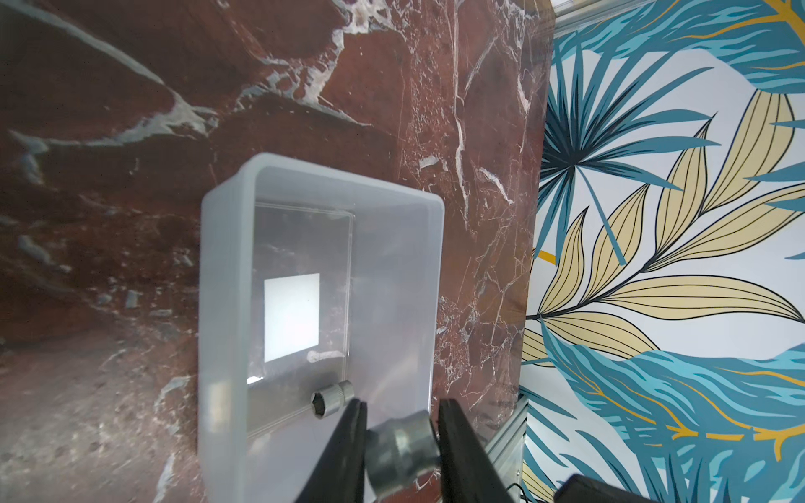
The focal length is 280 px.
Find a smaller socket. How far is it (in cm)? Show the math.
Position in the image: (333, 397)
Edge pixels: (312, 407), (353, 391)
Size in pixels = √((353 − 312)² + (407 − 391)²) = 44 px
Actual size ≈ 2.8 cm
Distance = focal length × actual size / size in pixels = 280 × 2.8 / 44 = 17.8 cm
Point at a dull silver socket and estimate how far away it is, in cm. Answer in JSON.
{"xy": [402, 448], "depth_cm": 8.0}
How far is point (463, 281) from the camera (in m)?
0.34
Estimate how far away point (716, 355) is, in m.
0.43
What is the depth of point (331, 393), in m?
0.18
